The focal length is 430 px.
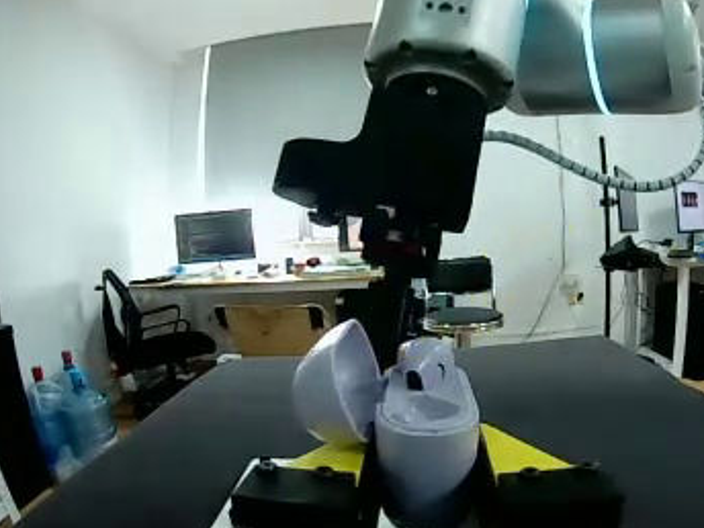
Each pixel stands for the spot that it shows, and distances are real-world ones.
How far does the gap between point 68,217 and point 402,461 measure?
8.411 ft

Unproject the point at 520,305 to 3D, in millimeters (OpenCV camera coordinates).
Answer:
(1139, 288, 2759)

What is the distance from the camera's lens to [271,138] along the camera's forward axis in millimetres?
2956

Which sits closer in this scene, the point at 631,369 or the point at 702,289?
the point at 631,369

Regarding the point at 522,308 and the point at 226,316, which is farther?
the point at 522,308

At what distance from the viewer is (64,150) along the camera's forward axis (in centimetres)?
198.8

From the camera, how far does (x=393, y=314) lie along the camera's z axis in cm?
21.5

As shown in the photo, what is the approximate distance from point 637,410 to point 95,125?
285.9 centimetres

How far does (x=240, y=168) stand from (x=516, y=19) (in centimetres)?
298.1

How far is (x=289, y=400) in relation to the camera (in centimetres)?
52.9

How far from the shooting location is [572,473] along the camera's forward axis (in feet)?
0.254

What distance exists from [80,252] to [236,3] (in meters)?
1.815

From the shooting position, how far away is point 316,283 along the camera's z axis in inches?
88.42

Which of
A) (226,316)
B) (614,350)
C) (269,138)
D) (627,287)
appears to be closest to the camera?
(614,350)

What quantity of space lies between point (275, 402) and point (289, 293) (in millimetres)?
1847

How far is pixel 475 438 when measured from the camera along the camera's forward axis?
9.5 centimetres

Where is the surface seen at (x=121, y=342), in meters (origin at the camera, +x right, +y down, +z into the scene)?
(-1.248, 0.408, 2.051)

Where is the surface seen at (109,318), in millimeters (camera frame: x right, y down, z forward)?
(-1320, 281, 2050)

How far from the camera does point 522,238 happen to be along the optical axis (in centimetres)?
273.1

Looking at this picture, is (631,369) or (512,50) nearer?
(512,50)

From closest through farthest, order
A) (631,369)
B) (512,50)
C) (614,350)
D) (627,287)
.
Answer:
(512,50), (631,369), (614,350), (627,287)

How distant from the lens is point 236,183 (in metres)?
3.012

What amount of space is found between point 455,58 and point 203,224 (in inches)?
112.02
